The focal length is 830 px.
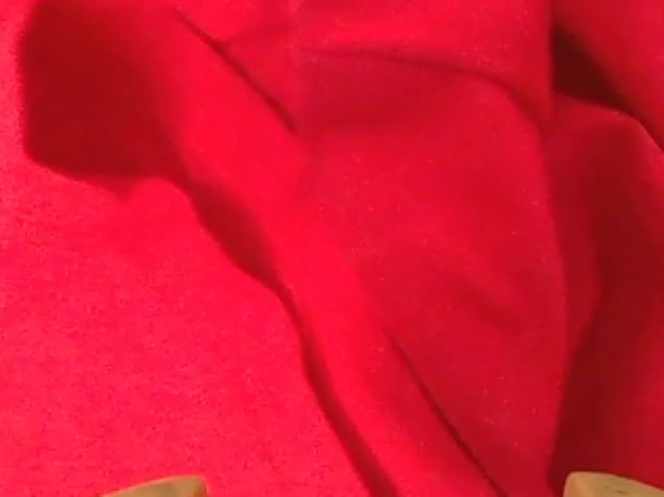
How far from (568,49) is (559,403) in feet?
0.196

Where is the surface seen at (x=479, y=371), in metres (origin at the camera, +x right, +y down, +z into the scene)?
(0.024, 0.020, 0.134)

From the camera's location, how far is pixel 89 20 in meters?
0.146

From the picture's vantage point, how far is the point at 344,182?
131 millimetres

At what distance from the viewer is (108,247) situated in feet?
0.518

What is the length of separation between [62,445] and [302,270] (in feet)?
0.207

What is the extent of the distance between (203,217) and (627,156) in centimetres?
7.4

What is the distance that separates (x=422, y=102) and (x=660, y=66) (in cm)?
3.6

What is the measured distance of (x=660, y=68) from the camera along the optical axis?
12.1 centimetres

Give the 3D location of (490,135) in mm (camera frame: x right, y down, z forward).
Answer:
(24, -17, 125)

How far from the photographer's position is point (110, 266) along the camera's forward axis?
0.159m

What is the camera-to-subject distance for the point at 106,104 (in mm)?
149

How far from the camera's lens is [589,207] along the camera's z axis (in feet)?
0.432

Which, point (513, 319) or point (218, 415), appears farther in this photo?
point (218, 415)

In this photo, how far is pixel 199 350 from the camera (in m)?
0.157

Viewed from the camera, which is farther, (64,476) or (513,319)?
(64,476)

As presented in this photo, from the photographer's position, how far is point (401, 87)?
0.126m

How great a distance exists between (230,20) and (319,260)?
44 mm

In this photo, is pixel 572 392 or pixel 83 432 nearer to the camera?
pixel 572 392

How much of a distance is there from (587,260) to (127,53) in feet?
0.284

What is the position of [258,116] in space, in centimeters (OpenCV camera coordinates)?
(-1.3, -2.3, 14.3)
